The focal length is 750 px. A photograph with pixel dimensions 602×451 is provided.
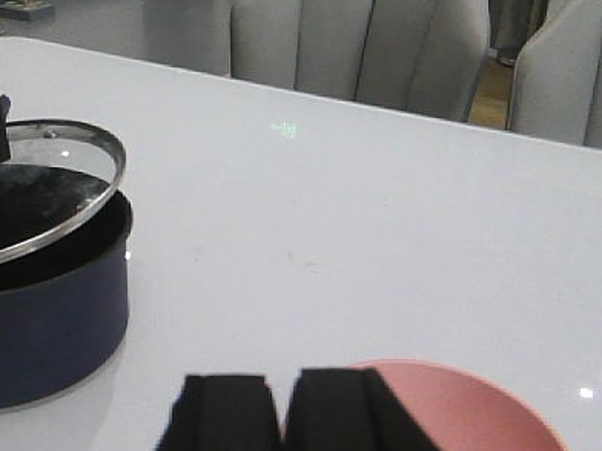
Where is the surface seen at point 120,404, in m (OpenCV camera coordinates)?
(-0.107, 0.106, 0.446)

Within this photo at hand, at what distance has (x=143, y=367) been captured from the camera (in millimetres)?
475

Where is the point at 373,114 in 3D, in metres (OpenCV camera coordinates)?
(0.089, -0.136, 0.927)

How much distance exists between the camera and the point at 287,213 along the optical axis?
680 mm

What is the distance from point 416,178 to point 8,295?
0.468m

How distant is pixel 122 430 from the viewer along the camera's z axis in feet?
1.402

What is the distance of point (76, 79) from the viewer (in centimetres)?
98.0

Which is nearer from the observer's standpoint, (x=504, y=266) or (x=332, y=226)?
(x=504, y=266)

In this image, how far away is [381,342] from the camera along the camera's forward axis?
51.9 cm

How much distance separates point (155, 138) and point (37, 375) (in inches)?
16.92

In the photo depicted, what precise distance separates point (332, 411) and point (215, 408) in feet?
0.050

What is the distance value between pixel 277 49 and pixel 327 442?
1.369 m

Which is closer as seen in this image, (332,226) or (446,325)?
(446,325)

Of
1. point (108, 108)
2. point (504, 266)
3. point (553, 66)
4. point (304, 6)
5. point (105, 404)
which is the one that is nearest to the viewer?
point (105, 404)

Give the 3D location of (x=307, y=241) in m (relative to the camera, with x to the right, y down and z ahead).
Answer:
(0.006, 0.014, 0.636)

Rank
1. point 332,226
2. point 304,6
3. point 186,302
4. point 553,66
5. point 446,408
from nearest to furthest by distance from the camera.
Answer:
point 446,408 < point 186,302 < point 332,226 < point 553,66 < point 304,6

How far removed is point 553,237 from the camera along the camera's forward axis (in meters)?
0.673

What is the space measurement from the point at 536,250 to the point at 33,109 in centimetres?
57.8

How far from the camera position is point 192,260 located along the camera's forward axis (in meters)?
0.597

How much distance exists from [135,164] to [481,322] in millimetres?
382

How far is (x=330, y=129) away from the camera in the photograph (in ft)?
2.859

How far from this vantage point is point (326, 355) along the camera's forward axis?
19.75 inches

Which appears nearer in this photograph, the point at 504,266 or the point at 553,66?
the point at 504,266
